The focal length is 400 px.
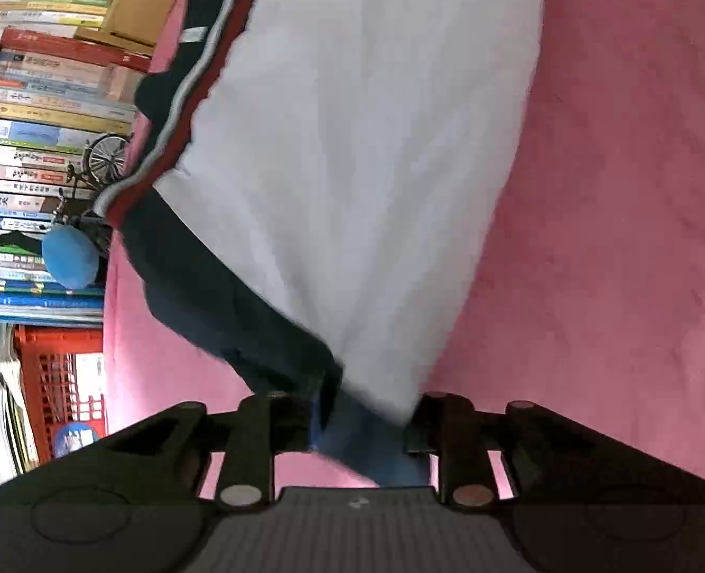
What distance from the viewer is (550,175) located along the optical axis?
12.2cm

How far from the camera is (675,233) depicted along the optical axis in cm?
9.4

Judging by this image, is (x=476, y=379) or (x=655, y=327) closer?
(x=655, y=327)

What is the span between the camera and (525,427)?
8.0 cm

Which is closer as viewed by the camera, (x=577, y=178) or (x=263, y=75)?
(x=577, y=178)

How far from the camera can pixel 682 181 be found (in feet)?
0.299

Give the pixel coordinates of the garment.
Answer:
(350, 154)

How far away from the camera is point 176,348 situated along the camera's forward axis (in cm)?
29.6

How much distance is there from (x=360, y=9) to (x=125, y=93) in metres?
0.406

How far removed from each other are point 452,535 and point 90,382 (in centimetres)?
52.3

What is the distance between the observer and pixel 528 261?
12.7cm

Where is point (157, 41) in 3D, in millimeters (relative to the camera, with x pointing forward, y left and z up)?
(399, 258, 321)

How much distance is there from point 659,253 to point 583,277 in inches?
1.12

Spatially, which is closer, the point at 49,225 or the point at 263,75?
the point at 263,75

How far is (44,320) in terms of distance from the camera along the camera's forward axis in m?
0.373

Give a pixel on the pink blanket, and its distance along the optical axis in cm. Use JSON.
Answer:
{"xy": [624, 207], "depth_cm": 10.6}

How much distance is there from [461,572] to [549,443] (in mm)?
40

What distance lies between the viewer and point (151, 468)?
62 millimetres

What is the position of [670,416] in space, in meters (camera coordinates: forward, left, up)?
(0.091, -0.103, -0.043)
